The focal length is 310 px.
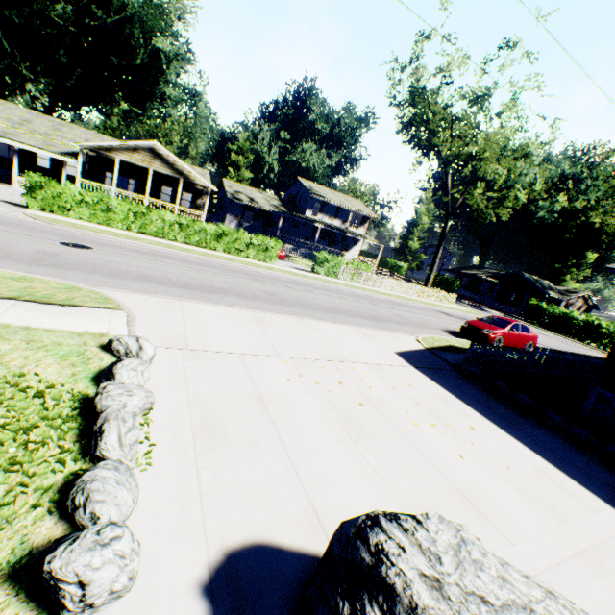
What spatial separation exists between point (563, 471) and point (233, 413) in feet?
21.7

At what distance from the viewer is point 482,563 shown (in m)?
2.16

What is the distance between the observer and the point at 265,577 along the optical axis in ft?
9.17

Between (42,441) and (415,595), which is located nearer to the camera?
(415,595)

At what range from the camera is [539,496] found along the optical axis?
16.8ft

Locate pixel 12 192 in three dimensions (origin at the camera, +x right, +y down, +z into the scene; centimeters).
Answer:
(-2064, -805, 2155)

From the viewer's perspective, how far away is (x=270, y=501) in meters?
3.57

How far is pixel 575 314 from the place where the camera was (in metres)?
36.2

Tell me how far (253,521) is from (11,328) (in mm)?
5300

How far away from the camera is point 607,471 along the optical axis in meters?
6.67

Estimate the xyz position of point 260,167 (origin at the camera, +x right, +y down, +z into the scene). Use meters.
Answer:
(-8.60, -25.79, 56.72)

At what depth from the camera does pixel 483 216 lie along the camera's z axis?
31.3m

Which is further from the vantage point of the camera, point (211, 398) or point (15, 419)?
point (211, 398)

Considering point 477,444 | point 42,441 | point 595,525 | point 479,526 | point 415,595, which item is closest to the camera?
point 415,595

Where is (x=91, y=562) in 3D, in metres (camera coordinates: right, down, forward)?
(-1.51, 1.79, 2.16)

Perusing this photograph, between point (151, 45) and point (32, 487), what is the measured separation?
66394mm

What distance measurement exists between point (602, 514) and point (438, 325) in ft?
46.6

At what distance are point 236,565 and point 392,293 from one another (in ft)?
86.6

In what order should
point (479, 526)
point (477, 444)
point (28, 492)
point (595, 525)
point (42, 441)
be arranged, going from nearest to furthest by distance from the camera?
point (28, 492), point (42, 441), point (479, 526), point (595, 525), point (477, 444)

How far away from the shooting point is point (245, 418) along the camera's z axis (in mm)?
4891

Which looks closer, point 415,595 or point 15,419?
point 415,595

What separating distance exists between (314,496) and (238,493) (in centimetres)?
94

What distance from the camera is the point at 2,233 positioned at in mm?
11055
